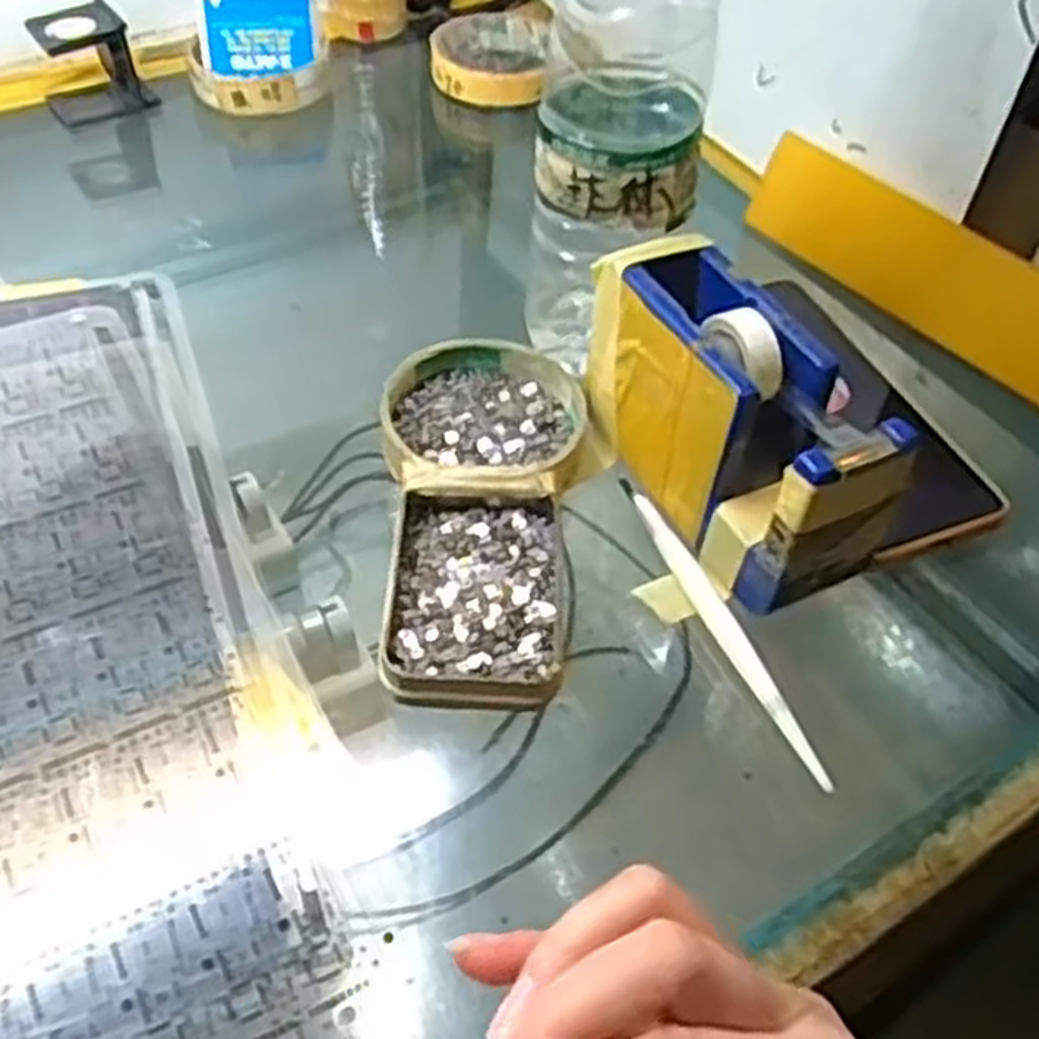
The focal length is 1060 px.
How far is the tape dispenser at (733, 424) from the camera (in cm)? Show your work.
Edge pixels: (593, 269), (883, 536)
Actual size parallel to the image plane ≈ 14.6 cm
Size in the image = √((883 - 593)² + (536 - 269)²) = 394 px
Distance from the camera = focal length × actual size / size in the image = 1060 × 14.6 / 394 = 39.3 cm
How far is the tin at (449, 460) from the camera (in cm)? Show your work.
Edge pixels: (379, 420), (588, 420)
Actual size parallel to the image plane ≈ 8.5 cm
Size in the image = 588 - 379 = 209 px
Distance from the camera = focal length × actual size / size in the image = 1060 × 8.5 / 209 = 43.1 cm
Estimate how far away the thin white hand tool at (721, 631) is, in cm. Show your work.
Edge pixels: (622, 479), (832, 793)
Actual size parallel to the image plane ≈ 13.7 cm
Size in the image = √((832 - 622)² + (793 - 479)²) = 378 px
Distance from the camera = focal length × actual size / size in the image = 1060 × 13.7 / 378 = 38.4 cm
